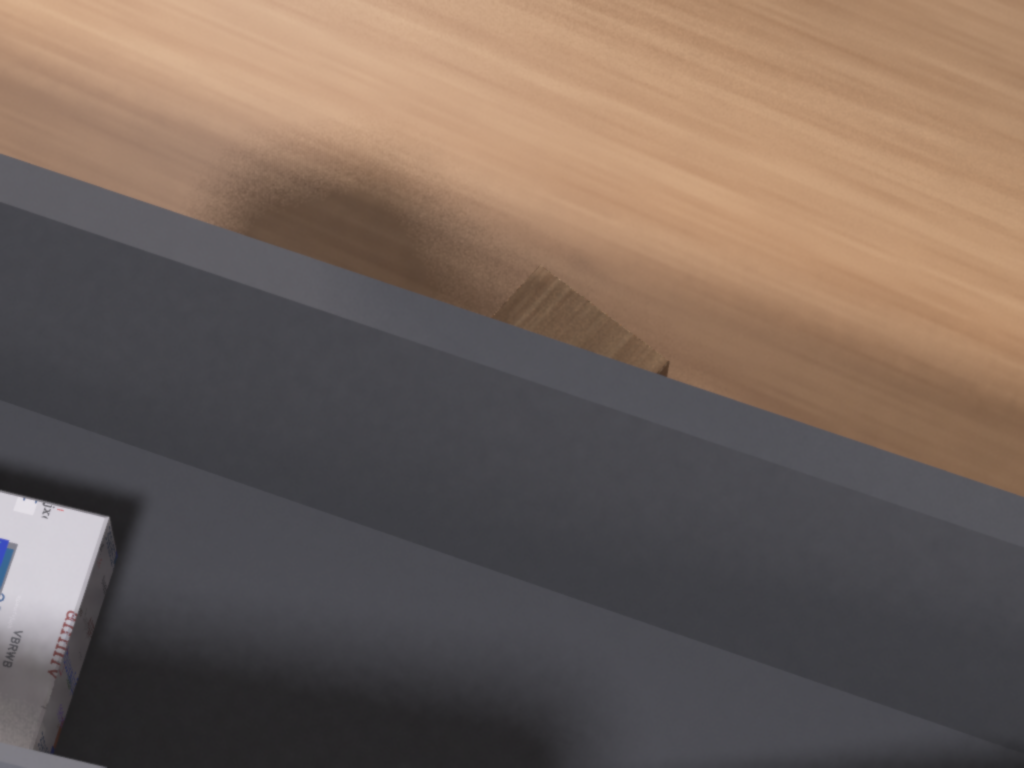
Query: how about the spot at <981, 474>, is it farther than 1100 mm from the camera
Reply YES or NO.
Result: NO
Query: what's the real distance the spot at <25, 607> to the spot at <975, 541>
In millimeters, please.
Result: 232 mm
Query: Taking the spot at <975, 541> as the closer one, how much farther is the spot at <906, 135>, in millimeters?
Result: 175 mm
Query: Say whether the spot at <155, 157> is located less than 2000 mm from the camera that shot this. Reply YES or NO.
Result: YES
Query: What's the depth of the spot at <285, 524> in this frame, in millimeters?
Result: 822 mm
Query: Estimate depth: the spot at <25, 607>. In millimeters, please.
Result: 782 mm
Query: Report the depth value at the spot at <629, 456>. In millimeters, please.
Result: 729 mm
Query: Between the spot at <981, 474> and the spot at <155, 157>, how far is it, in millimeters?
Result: 235 mm
